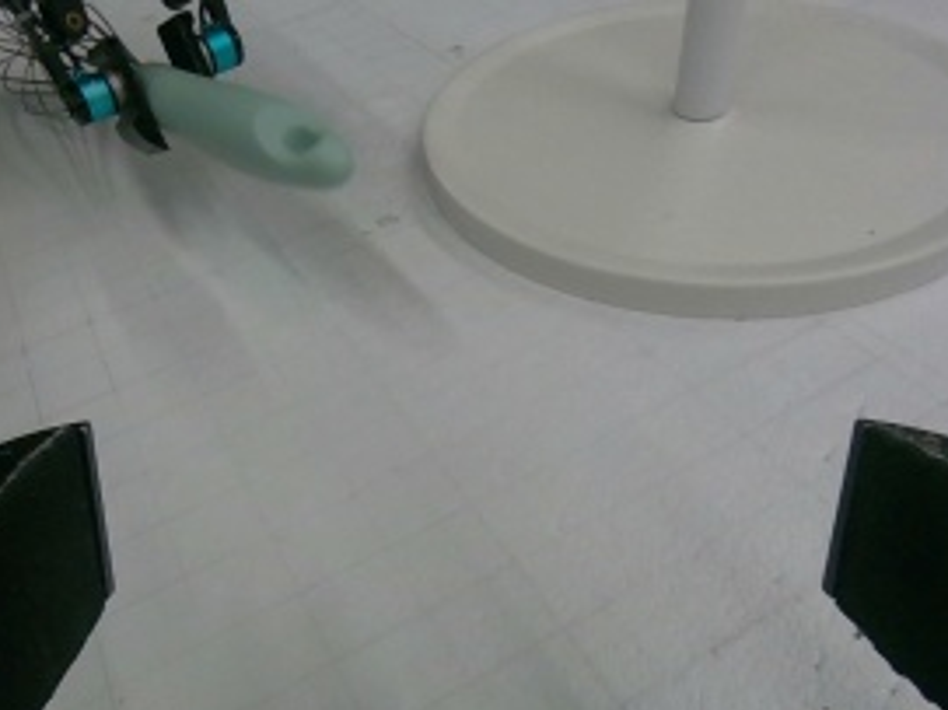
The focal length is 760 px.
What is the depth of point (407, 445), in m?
0.207
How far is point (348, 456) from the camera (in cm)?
20.7
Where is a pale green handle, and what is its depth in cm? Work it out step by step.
Pixel: (246, 127)
Endpoints: (230, 162), (253, 93)
Size in pixels = √((253 - 230)² + (162 - 93)²) = 73 px
Physical size ≈ 2.1 cm
Depth = focal length · physical size / size in pixels = 760 · 2.1 / 73 = 21.9 cm
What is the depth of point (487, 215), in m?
0.255
